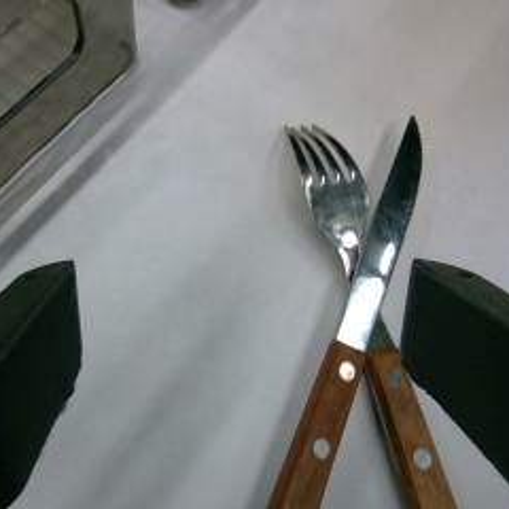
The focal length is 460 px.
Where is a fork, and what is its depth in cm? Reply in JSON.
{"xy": [336, 187], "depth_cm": 18.1}
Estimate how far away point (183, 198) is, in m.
0.194
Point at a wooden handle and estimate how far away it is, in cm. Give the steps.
Location: (304, 476)
Edges: (300, 423), (339, 437)
Size in pixels = sqrt((339 - 300)^2 + (437 - 423)^2) = 41 px
True size: about 1.4 cm
Depth = focal length * true size / size in pixels = 460 * 1.4 / 41 = 15.7 cm
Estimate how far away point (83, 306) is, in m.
0.176
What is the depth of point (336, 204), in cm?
17.9
